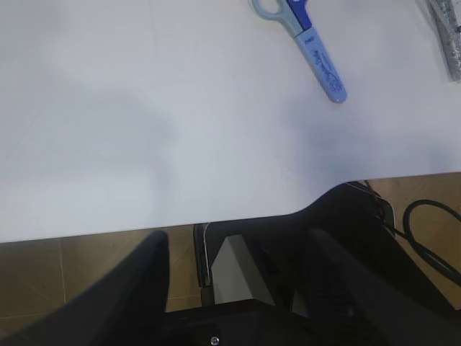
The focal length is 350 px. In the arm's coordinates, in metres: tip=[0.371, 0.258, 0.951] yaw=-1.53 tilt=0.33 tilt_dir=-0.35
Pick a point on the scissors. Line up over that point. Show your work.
Scissors: pixel (292, 14)
Going straight down, the gripper lands at: (206, 184)
Error right in the image ≈ 0.071 m
Error up in the image ≈ 0.143 m
Image right, in the arm's axes = (cos(yaw), sin(yaw)) = (cos(-1.53), sin(-1.53)) = (0.041, -0.999)
Image up, in the arm's axes = (-sin(yaw), cos(yaw)) = (0.999, 0.041)
Move = error right * image right + error up * image up = 0.071 * (0.041, -0.999) + 0.143 * (0.999, 0.041) = (0.146, -0.065) m
Goal = tip + move = (0.371, 0.258) + (0.146, -0.065) = (0.517, 0.193) m
Length of the move = sqrt(0.146^2 + (-0.065)^2) = 0.160 m
Lined up before the move (within 0.02 m)? 0.160 >= 0.02, so no
